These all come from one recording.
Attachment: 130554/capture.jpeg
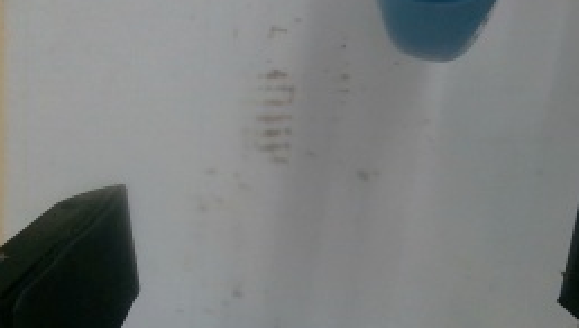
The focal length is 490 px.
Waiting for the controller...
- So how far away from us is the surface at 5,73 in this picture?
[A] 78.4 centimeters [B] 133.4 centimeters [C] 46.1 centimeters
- C
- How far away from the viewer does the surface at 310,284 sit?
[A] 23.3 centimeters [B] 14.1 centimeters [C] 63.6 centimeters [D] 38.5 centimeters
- D
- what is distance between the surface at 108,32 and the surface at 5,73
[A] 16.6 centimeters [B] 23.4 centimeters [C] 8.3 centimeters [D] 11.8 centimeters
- D
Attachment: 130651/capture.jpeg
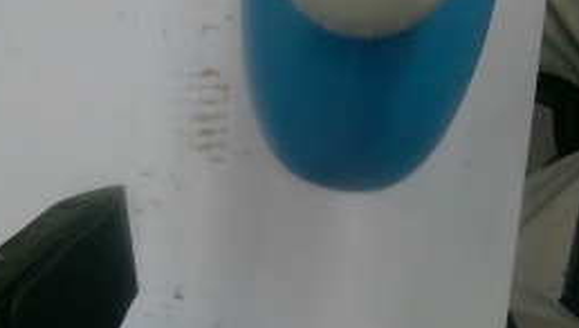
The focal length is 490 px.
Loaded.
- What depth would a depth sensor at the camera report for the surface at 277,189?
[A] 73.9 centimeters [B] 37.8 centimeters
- B
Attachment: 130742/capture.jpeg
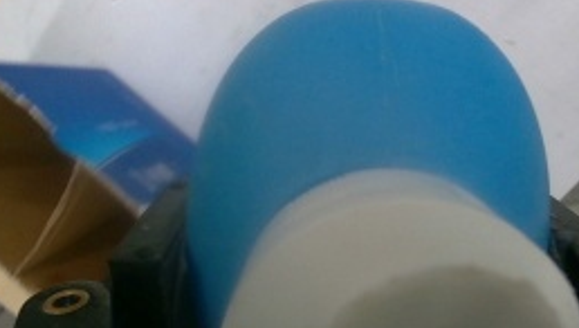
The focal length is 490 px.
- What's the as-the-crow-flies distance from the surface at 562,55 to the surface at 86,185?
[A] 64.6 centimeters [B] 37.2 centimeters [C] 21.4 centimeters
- B
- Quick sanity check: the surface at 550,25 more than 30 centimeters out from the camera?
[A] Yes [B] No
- A
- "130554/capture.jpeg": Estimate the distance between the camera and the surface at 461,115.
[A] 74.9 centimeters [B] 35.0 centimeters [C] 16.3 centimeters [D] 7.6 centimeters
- B
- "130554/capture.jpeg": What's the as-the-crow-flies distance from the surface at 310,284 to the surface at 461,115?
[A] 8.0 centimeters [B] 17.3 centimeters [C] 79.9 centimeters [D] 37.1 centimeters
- B
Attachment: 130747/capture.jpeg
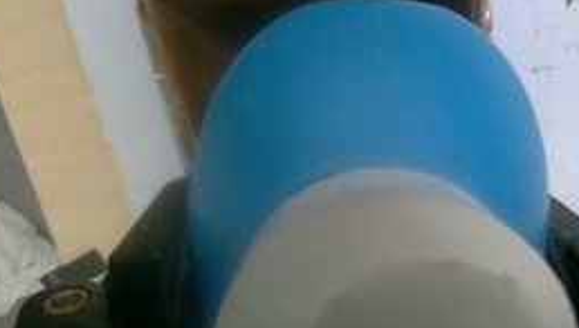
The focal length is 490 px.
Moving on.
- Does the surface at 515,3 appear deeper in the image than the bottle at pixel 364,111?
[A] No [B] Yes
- B
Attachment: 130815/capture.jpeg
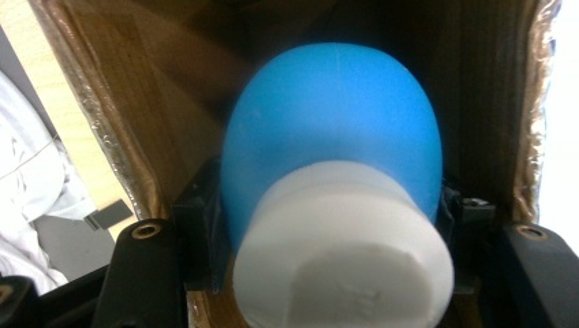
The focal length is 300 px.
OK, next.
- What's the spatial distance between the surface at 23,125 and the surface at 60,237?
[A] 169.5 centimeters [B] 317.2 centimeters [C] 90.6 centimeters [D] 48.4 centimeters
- D
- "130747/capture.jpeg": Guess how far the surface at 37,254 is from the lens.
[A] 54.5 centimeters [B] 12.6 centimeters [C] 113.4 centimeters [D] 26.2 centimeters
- C
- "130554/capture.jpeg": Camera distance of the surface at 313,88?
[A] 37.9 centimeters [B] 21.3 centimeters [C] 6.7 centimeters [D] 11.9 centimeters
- A
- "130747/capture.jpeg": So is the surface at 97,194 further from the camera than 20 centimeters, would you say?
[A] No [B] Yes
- B
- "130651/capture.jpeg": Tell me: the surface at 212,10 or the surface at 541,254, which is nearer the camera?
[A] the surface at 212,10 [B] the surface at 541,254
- A
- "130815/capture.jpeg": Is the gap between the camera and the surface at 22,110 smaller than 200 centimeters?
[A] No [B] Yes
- B
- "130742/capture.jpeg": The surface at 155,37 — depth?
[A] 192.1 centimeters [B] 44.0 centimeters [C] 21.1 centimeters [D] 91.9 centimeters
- B
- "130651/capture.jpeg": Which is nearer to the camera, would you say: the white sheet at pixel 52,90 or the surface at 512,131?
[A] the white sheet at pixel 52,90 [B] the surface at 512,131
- B
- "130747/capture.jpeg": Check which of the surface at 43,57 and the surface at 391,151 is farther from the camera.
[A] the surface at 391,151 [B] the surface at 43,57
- B
